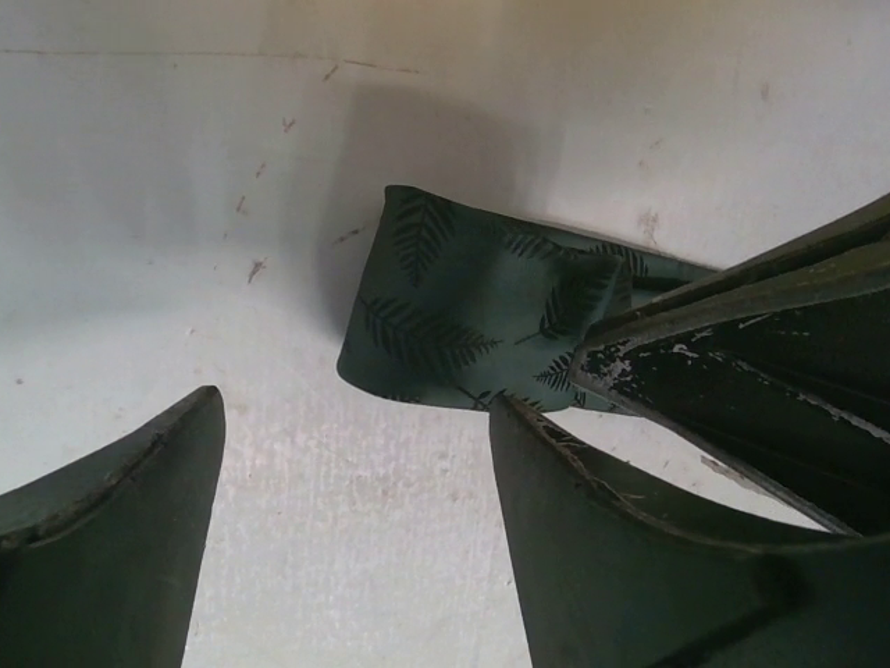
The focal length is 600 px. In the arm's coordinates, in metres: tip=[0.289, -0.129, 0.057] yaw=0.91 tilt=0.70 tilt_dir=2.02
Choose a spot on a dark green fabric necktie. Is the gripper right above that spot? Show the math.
Dark green fabric necktie: pixel (486, 291)
Where the gripper would land: (299, 351)
Offset right in the picture ≈ 0.038 m
Offset up in the picture ≈ 0.027 m
Picture right, in the arm's axes = (cos(yaw), sin(yaw)) = (cos(0.91), sin(0.91)) = (0.614, 0.790)
Picture up, in the arm's axes = (-sin(yaw), cos(yaw)) = (-0.790, 0.614)
Move = offset right × picture right + offset up × picture up = 0.038 × (0.614, 0.790) + 0.027 × (-0.790, 0.614) = (0.002, 0.047) m
Target = tip + move = (0.289, -0.129) + (0.002, 0.047) = (0.291, -0.082) m
Length of the move = √(0.002² + 0.047²) = 0.047 m
Lined up (within 0.02 m)? 0.047 ≥ 0.02, so no
